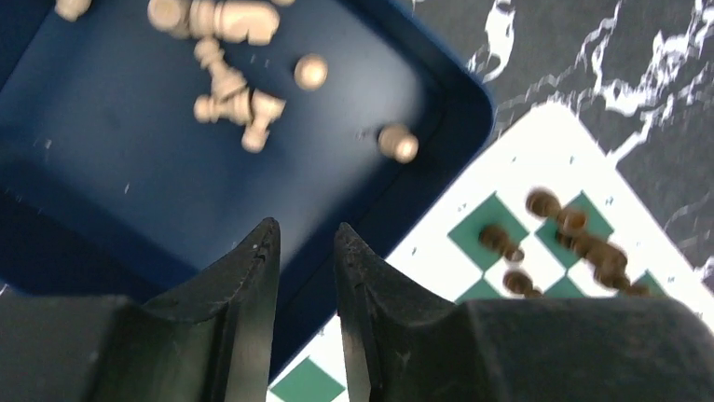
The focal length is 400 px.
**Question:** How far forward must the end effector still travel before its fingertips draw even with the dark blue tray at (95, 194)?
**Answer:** 4.8 centimetres.

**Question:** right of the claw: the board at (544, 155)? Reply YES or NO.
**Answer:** YES.

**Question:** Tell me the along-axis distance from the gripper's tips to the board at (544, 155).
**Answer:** 7.1 centimetres.

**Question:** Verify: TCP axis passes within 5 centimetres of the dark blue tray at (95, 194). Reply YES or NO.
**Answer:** NO.

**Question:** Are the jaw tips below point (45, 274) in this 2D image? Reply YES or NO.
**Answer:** NO.

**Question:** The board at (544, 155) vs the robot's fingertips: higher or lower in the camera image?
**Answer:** Higher.

